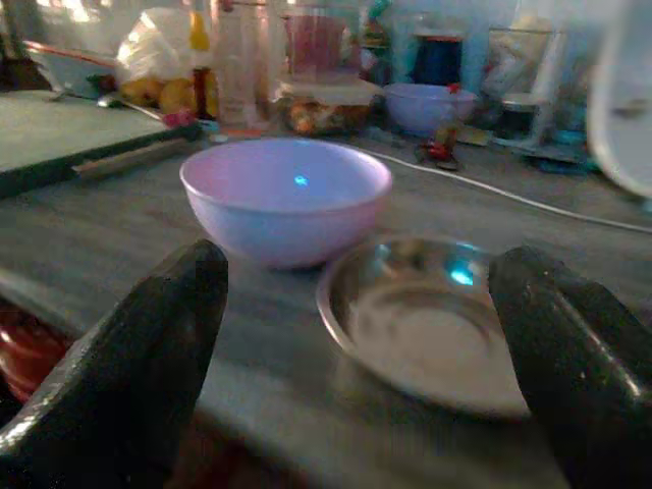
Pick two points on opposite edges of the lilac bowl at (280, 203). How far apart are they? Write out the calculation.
Actual span ~ 12.4 cm
Edges: (189, 203), (381, 203)
Span in pixels = 381 - 189 = 192 px
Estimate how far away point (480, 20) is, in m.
0.664
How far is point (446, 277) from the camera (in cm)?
26.6
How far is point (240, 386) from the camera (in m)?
0.198
